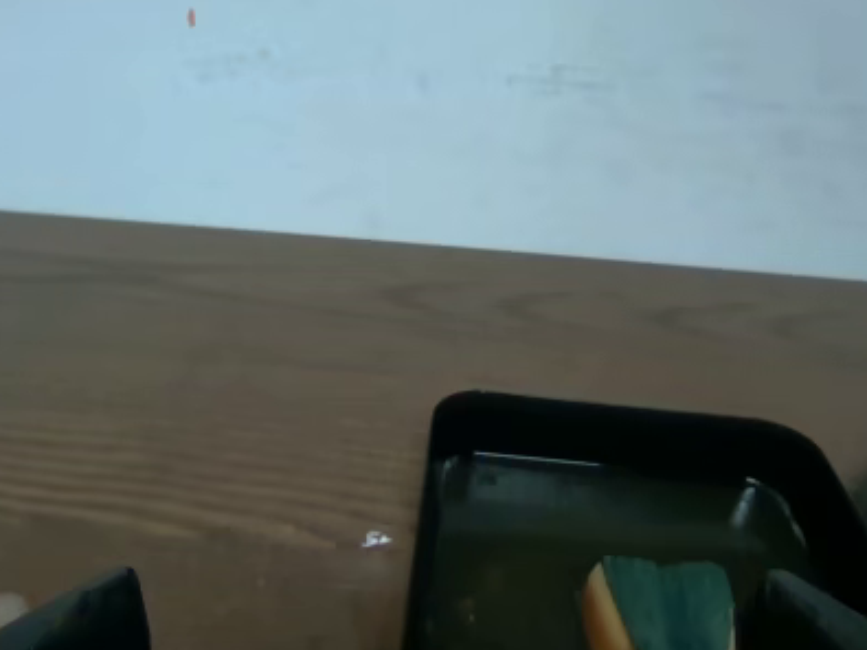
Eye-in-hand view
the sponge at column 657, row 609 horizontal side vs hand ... right
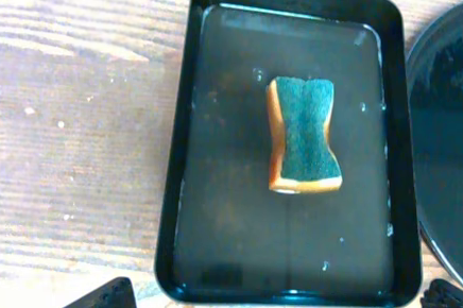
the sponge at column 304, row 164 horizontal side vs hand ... right
